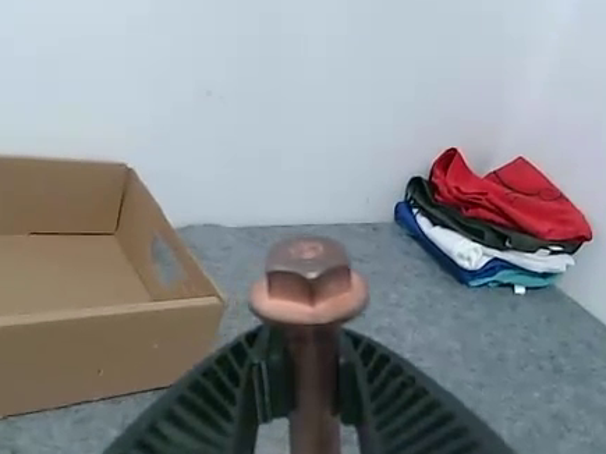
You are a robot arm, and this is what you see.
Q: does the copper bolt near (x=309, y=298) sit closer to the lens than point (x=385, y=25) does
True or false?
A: True
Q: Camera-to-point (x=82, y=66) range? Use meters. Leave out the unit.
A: 0.496
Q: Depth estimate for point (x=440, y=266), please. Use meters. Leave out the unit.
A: 0.699
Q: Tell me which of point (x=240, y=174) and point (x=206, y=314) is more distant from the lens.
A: point (x=240, y=174)
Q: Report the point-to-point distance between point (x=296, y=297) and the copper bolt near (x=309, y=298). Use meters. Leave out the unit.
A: 0.003
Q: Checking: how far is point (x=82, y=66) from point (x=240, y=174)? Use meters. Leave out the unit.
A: 0.181
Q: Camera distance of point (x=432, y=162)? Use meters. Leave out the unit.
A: 0.768
